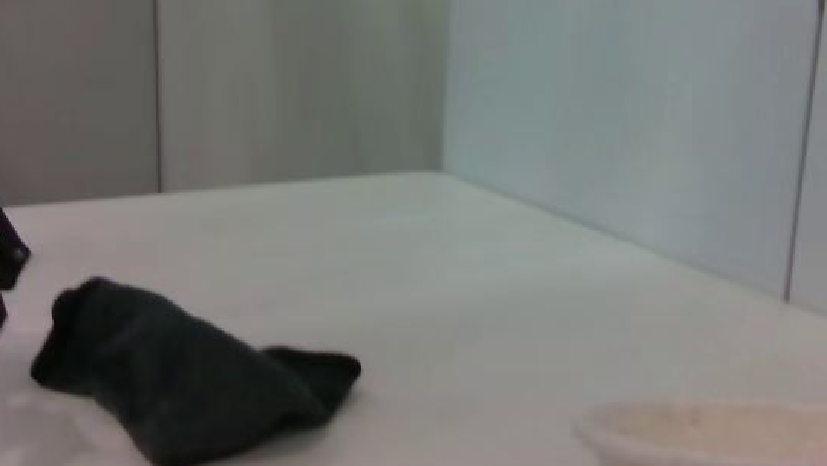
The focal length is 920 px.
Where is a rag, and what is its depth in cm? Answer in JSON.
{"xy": [178, 377], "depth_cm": 34.3}
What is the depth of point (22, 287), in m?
0.515
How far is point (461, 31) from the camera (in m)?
0.809
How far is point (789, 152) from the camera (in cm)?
52.8
